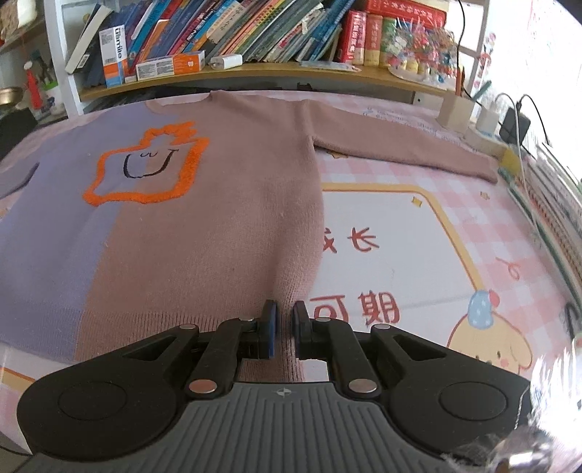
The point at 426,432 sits 3.7 cm from the camera.
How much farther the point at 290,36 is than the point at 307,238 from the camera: 25.7 cm.
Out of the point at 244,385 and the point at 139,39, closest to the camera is the point at 244,385.
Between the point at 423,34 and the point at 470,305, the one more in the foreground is the point at 470,305.
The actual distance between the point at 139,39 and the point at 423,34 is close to 62.4 cm.
